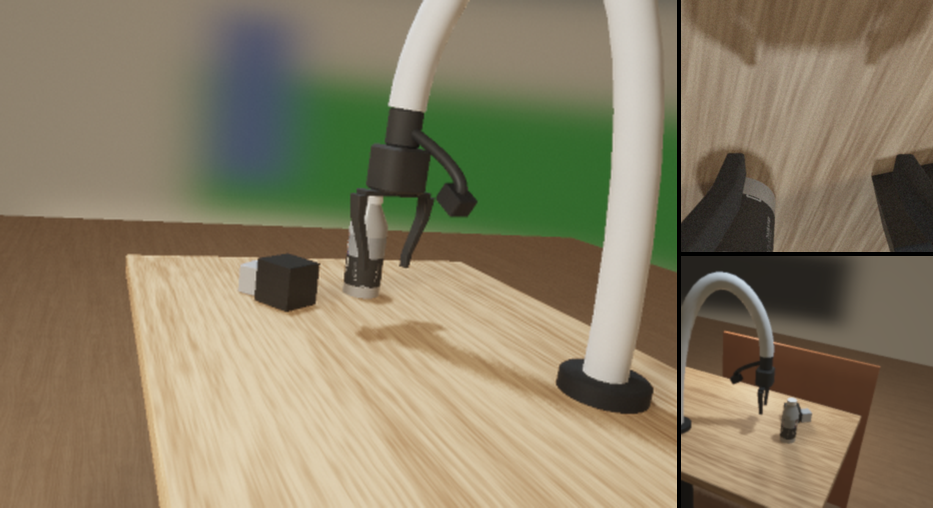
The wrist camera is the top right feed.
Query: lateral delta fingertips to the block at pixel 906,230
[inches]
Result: From here, 2.1 in right.
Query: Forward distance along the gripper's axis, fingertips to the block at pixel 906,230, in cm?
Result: About 2.1 cm along the axis.
